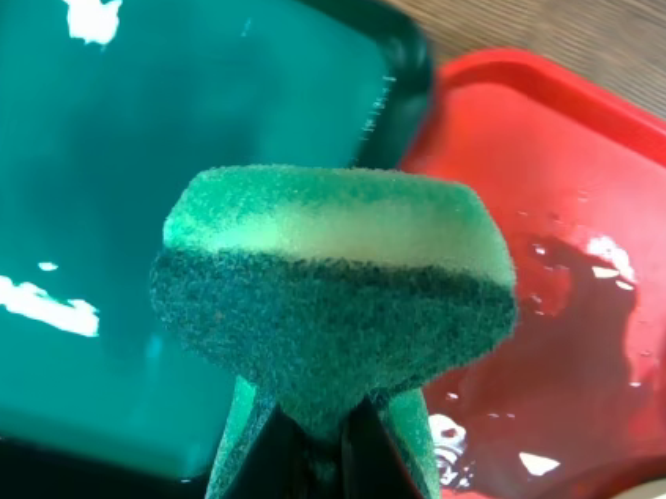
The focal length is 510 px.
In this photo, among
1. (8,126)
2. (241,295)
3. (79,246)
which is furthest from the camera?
(79,246)

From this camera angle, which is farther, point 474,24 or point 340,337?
point 474,24

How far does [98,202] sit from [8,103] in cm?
5.2

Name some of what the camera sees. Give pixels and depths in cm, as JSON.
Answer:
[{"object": "green tray", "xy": [59, 224], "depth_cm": 22.6}, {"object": "green sponge", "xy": [334, 295], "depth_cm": 7.2}]

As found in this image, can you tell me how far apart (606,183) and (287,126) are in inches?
6.29

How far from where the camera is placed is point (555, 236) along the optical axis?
260 mm

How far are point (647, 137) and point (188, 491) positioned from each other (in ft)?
0.969

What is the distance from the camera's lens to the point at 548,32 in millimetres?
225

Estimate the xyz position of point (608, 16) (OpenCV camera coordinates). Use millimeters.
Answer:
(123, -104, 226)

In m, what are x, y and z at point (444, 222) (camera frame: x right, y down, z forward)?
(0.017, -0.004, 0.078)

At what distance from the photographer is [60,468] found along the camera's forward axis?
26.5 cm

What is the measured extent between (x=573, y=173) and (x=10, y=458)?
31.5 centimetres

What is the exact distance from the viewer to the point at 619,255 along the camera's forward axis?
10.58 inches

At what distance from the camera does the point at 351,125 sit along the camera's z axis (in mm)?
226

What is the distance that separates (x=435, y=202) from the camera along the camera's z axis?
0.263 feet

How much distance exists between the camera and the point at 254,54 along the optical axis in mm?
210

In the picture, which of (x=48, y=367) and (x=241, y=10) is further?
(x=48, y=367)

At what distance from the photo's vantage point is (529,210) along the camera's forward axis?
0.253 meters
